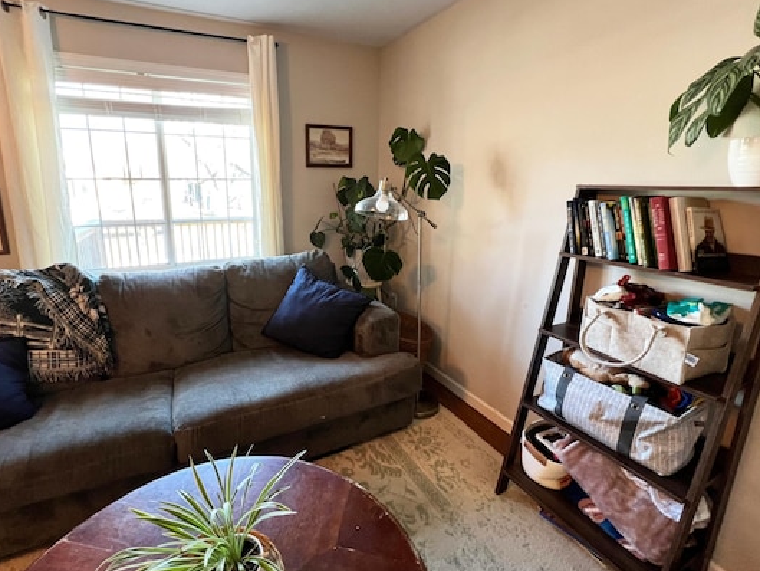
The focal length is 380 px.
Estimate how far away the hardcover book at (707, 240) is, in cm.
117.1
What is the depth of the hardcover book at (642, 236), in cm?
126.7
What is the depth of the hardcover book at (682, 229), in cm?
117.9
